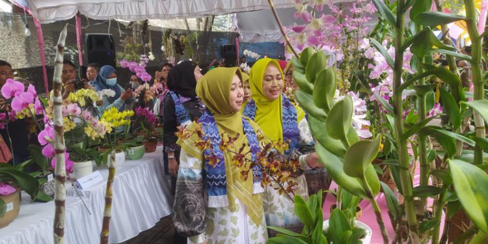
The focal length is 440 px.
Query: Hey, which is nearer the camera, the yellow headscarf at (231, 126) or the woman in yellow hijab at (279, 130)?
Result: yellow headscarf
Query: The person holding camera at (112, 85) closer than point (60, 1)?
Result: yes
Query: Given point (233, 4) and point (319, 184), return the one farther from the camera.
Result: point (233, 4)
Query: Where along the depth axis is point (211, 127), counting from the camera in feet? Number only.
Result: 7.5
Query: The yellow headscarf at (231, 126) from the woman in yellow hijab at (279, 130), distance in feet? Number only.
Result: 1.5
